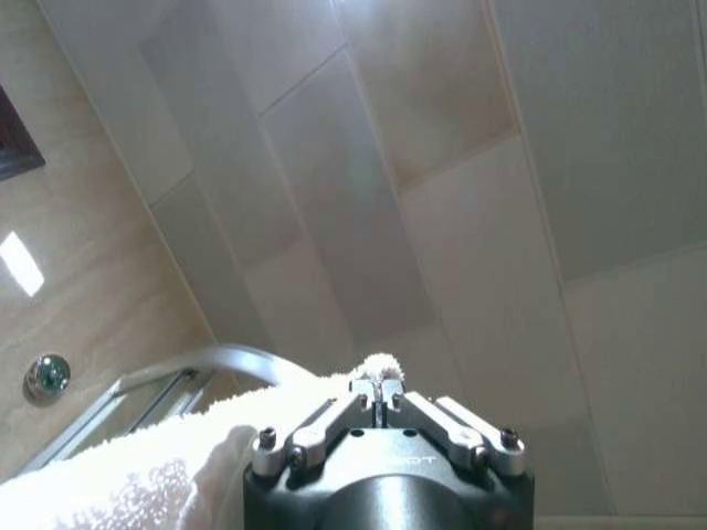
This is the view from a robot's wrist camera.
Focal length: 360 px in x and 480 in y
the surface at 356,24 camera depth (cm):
83.3
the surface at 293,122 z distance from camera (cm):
97.2
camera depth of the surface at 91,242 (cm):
112.9
